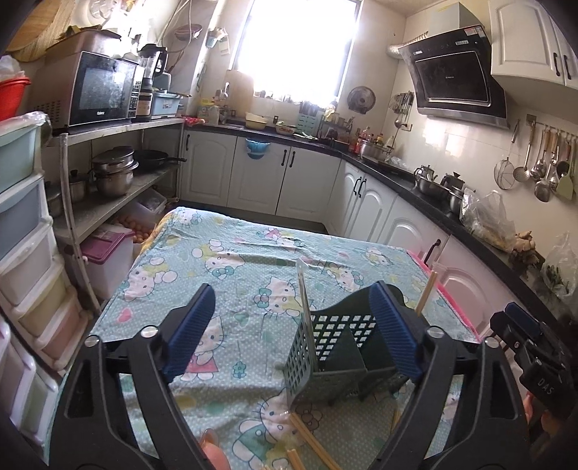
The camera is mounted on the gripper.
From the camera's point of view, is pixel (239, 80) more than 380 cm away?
no
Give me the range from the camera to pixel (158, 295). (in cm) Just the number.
32.7
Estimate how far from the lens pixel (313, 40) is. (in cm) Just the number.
165.7
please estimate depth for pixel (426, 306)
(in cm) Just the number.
46.2
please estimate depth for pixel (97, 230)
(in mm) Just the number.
744
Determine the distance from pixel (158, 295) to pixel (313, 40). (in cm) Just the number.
252.7
